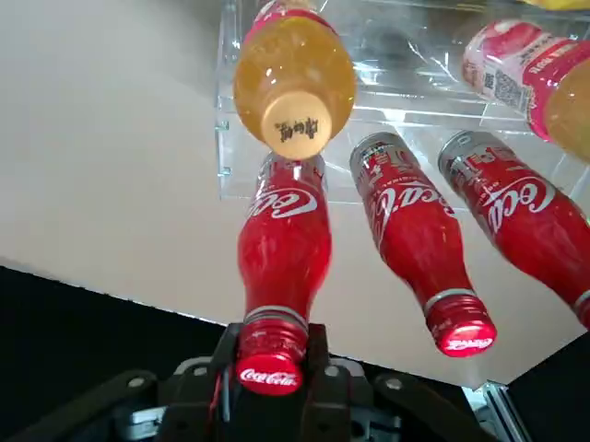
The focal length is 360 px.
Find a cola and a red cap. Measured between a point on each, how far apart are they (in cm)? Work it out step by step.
Cola: pixel (415, 226), depth ≈ 20.3 cm
Red cap: pixel (462, 327), depth ≈ 15.9 cm
Difference in the image plane ≈ 4.6 cm
Depth difference = 20.3 - 15.9 = 4.4 cm
Distance = √(difference in the image plane² + depth difference²) = √(4.6² + 4.4²) = 6.4 cm
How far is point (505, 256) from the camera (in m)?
0.226
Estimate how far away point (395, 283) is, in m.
0.626
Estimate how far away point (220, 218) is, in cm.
53.3
